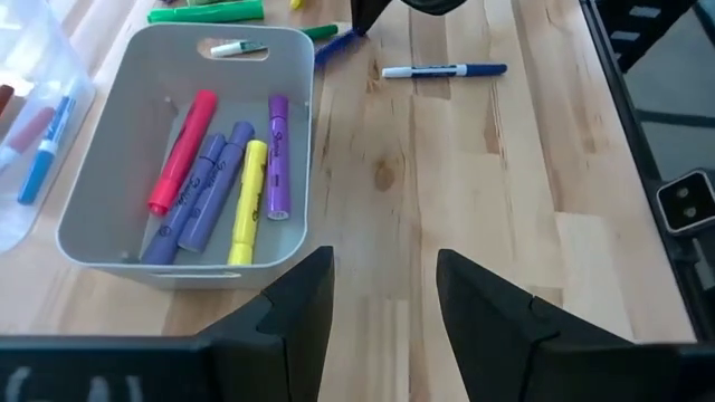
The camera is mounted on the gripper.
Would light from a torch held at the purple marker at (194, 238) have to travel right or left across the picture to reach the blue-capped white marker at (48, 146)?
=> left
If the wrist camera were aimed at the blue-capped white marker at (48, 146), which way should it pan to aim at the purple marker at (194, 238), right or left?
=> right
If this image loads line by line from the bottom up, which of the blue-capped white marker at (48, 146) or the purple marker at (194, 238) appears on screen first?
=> the purple marker
